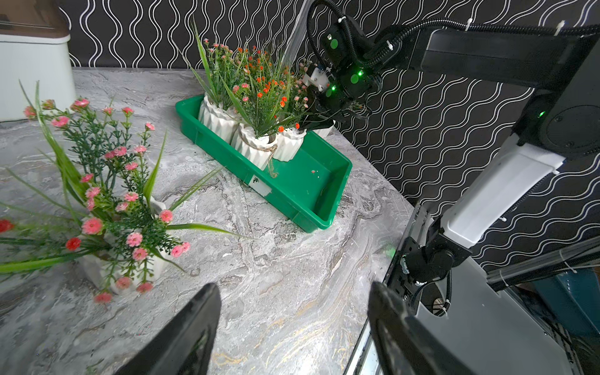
Must the jaws be moved left so they line up with the green tray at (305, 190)? (Y/N) N
please estimate depth for the green tray
Use a full sentence. The green tray lies at roughly 51.7 cm from the camera.
Is the white sticker left or right of the gripper, and by how much? Use a full sentence. Taken left-right from the claw, the white sticker is located 6.9 cm left.
What's the depth of the white sticker in this frame? Use a full sentence. The camera's distance to the white sticker comes out to 42.4 cm.
